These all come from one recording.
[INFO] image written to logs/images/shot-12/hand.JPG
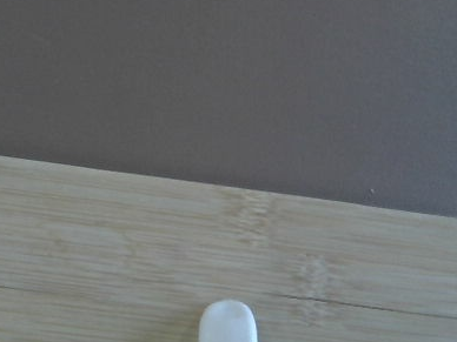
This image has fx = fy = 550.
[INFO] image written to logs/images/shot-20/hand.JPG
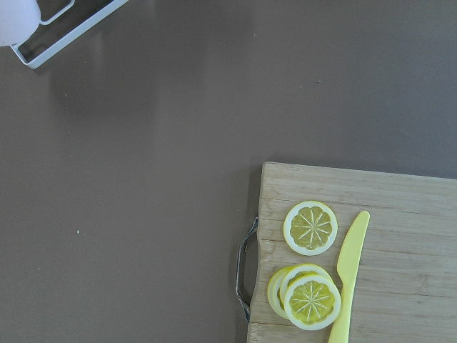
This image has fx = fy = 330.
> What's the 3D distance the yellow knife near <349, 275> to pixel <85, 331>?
about 29.1 centimetres
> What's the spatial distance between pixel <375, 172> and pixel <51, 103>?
about 36.7 centimetres
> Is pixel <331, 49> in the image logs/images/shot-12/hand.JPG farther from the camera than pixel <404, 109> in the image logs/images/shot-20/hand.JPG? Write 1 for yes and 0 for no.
0
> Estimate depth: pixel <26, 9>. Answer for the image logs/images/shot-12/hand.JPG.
about 20.5 centimetres
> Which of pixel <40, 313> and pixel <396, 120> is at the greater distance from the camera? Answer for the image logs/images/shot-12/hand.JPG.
pixel <396, 120>
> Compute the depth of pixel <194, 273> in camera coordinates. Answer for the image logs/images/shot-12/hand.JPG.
about 17.3 centimetres
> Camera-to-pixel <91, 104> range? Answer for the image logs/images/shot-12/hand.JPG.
about 19.8 centimetres
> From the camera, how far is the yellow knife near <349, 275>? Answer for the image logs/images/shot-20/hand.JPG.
about 35.2 centimetres
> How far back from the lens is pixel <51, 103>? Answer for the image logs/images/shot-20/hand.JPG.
about 36.9 centimetres
